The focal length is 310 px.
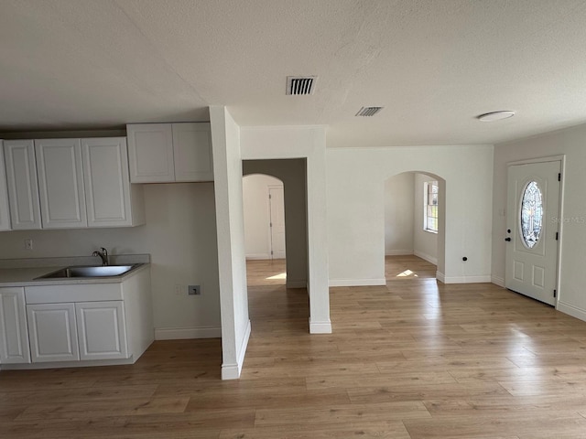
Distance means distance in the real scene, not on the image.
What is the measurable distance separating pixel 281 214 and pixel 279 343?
18.4 ft

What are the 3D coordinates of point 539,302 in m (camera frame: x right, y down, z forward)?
(3.57, 1.20, 4.54)

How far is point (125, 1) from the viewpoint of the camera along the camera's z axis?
122cm

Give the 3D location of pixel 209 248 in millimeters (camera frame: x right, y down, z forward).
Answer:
(-971, 334, 3631)

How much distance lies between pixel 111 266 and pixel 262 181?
5690mm

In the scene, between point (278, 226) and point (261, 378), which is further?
point (278, 226)

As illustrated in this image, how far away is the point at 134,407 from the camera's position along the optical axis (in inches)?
98.1

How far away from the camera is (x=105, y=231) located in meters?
3.55

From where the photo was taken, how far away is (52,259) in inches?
139

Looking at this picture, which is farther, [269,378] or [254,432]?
[269,378]

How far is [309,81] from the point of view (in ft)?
6.91

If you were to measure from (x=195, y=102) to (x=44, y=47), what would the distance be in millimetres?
1076

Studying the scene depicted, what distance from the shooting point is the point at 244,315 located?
141 inches

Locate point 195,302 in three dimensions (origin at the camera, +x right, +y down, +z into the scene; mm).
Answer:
(-1144, 972, 3672)

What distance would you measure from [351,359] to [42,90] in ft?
11.1

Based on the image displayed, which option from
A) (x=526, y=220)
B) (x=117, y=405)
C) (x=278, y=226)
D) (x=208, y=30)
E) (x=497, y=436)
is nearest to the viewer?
(x=208, y=30)

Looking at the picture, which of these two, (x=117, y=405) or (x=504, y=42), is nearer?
(x=504, y=42)

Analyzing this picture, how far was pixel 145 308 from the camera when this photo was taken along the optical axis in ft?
11.4

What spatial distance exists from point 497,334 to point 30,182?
17.3 feet

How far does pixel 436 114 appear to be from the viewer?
311 centimetres

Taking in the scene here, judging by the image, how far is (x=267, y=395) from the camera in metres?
2.59

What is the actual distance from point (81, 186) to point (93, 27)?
7.30ft

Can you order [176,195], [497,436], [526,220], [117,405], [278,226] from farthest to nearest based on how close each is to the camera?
[278,226]
[526,220]
[176,195]
[117,405]
[497,436]
